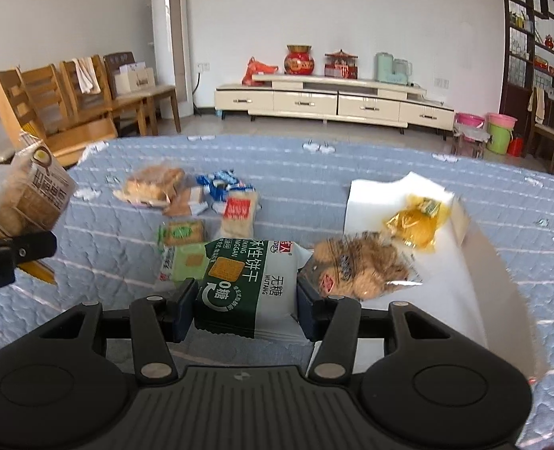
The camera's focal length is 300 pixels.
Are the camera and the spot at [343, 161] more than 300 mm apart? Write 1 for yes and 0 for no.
1
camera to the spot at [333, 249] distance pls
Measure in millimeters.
~268 mm.
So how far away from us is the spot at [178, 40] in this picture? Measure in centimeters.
~213.3 cm.
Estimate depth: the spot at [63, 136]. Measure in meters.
~0.947 m.
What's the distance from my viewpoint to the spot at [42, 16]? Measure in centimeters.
~107.1 cm.
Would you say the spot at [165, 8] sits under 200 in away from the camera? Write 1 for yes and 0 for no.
1
